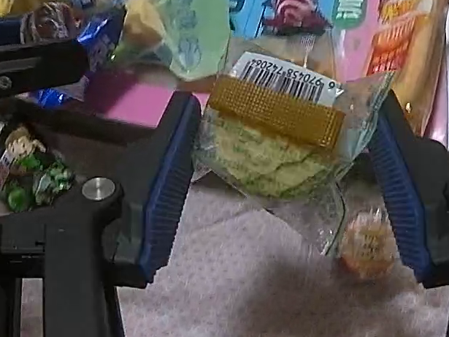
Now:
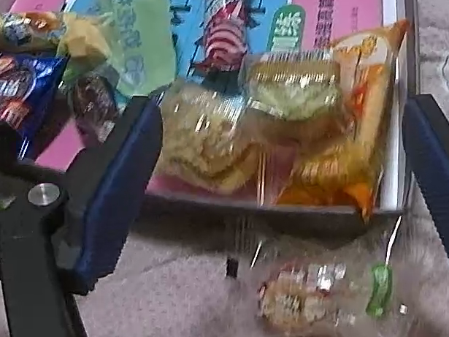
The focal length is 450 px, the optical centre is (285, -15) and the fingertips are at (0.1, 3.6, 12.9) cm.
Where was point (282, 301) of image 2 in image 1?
[361, 241]
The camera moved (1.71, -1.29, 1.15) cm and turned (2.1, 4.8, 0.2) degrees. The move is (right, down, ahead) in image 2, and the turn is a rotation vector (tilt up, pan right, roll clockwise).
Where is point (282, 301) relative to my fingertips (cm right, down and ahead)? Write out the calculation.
In image 1: (361, 241)
Lens distortion: too large to triangulate
Estimated depth ≈ 13.0 cm
Right of the camera ≈ -0.1 cm
Down from the camera ≈ 11.1 cm
From the fingertips = (right, down, depth) - fingertips = (-0.1, 11.1, 13.0) - (0.1, 3.6, 12.9) = (-0.2, 7.5, 0.1) cm
If I closed now, would that point be between the fingertips? no
